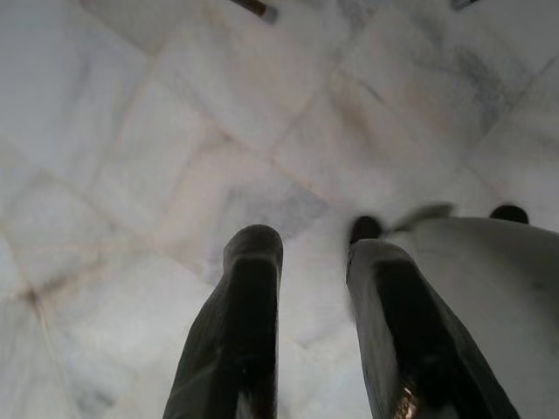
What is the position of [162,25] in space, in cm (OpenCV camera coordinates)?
(-22.1, -33.7, 64.9)

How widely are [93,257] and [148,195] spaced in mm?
168

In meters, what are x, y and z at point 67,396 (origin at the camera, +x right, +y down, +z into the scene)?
(-0.439, 0.384, 0.718)

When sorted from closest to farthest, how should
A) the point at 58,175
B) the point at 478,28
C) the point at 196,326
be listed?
the point at 196,326, the point at 478,28, the point at 58,175

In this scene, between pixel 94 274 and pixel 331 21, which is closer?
pixel 331 21

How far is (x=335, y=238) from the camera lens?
2.153ft

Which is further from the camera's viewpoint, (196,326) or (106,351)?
(106,351)

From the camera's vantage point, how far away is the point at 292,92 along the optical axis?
2.106 feet

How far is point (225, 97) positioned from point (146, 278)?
377 millimetres

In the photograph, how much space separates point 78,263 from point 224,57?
48.9 centimetres

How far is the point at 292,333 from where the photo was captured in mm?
673

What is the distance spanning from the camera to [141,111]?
66.4 cm

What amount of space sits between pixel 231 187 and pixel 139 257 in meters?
0.229

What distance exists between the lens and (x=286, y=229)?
66.1 centimetres

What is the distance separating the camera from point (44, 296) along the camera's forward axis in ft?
2.311

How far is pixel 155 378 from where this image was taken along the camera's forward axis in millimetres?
701

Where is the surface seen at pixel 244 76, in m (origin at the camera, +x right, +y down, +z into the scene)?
(-0.069, -0.241, 0.645)

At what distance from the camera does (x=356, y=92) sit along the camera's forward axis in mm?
634

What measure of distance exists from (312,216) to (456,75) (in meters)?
0.356

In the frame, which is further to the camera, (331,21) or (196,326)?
(331,21)

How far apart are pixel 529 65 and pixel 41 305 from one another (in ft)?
3.341

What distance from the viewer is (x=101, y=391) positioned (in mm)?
712

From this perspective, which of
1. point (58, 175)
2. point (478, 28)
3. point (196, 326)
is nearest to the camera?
point (196, 326)
